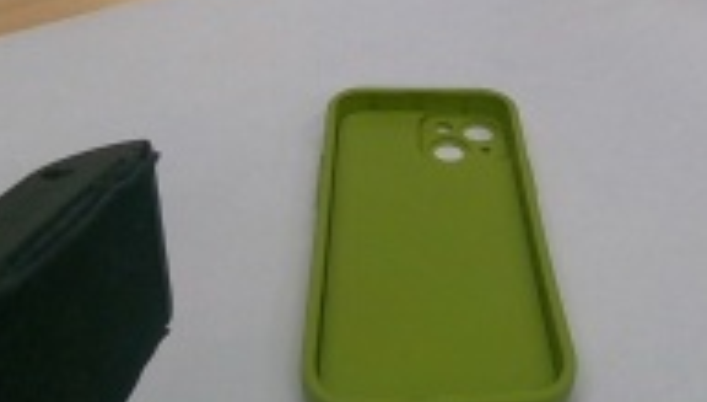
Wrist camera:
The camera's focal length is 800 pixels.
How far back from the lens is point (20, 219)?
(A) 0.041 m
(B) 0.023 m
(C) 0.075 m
C
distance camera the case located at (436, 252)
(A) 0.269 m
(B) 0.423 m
A
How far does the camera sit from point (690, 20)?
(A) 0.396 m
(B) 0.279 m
A
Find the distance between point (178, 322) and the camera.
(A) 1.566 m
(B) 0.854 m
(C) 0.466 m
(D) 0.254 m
D
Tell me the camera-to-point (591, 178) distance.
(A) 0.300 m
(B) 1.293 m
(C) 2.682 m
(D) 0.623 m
A
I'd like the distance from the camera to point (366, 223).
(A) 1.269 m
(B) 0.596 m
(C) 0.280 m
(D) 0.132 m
C
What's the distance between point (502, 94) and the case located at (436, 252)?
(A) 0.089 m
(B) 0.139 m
A
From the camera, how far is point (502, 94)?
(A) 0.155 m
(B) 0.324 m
B
